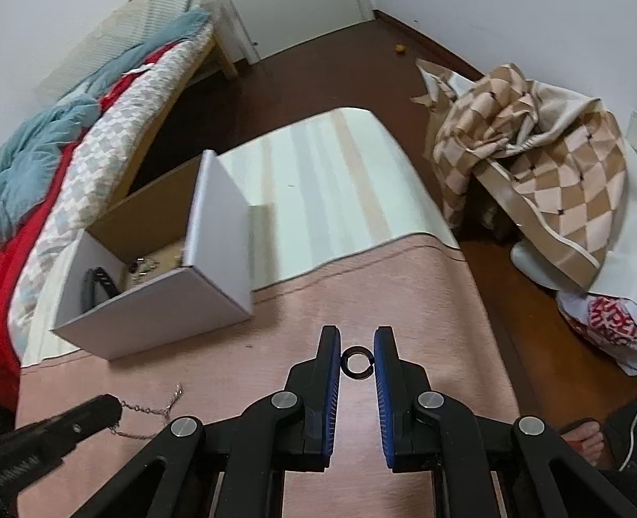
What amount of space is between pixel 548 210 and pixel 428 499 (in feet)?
1.656

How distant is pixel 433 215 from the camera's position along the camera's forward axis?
24.2 cm

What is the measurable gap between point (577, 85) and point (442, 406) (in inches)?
31.37

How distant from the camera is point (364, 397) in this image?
0.565 ft

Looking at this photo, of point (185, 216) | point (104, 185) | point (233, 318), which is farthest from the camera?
point (104, 185)

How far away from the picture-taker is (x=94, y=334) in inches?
8.73

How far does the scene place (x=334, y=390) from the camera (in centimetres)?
8.9

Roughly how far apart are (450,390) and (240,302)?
5.68 inches

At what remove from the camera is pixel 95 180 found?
60.2cm

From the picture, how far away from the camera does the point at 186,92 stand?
2.096 m

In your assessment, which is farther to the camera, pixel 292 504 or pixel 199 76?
pixel 199 76

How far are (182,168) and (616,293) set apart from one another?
1.901 feet

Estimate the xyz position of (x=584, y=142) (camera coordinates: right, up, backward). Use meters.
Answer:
(0.461, 0.207, -0.410)

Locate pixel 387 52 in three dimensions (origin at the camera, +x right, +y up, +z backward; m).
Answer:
(0.325, 1.049, -1.408)

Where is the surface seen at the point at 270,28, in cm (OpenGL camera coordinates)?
(-37.8, 155.7, -182.6)

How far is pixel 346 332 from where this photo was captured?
198 mm

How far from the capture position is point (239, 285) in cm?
22.8

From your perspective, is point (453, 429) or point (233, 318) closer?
point (453, 429)

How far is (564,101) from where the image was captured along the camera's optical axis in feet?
1.459

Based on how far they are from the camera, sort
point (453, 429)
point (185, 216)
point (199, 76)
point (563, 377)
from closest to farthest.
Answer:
1. point (453, 429)
2. point (185, 216)
3. point (563, 377)
4. point (199, 76)

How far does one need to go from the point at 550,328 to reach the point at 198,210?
62.9 cm

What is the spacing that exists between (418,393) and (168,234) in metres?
0.296

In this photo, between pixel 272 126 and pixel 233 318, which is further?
pixel 272 126
